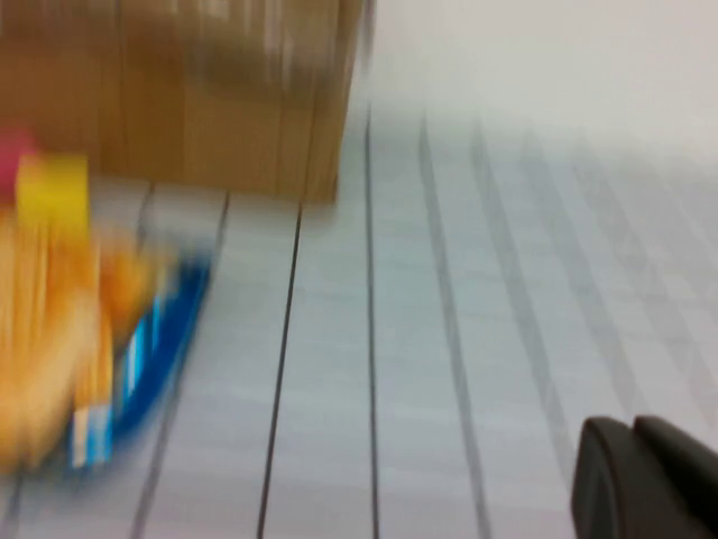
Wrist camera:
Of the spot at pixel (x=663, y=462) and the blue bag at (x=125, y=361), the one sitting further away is the blue bag at (x=125, y=361).
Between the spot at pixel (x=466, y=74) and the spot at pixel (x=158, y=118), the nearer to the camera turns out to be the spot at pixel (x=158, y=118).
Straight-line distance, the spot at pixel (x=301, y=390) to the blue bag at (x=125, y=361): 93 mm.
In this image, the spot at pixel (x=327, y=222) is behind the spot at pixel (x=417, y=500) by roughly 160 mm.
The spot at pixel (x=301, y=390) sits 343 mm from the camera.
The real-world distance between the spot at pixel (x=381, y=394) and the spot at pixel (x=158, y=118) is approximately 209 mm.
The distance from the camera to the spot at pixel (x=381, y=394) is 350 mm.
